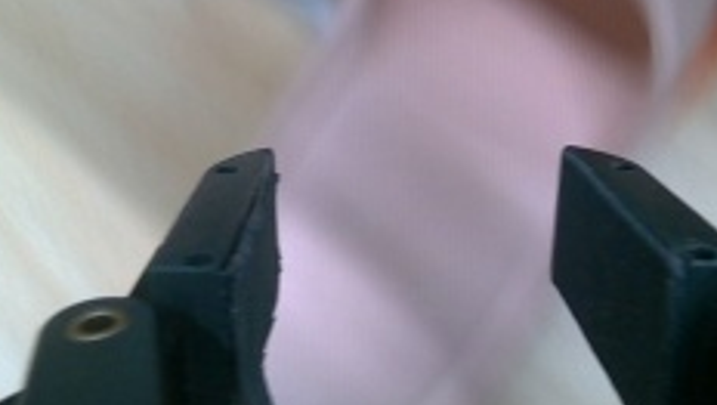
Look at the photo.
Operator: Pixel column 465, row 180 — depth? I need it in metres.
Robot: 0.219 metres.
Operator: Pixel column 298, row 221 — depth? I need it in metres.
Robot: 0.210 metres.
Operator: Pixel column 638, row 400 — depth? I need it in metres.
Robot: 0.080 metres.
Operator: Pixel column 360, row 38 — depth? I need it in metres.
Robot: 0.229 metres.
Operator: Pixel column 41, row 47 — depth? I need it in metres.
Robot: 0.219 metres.
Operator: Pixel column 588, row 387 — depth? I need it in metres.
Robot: 0.204 metres.
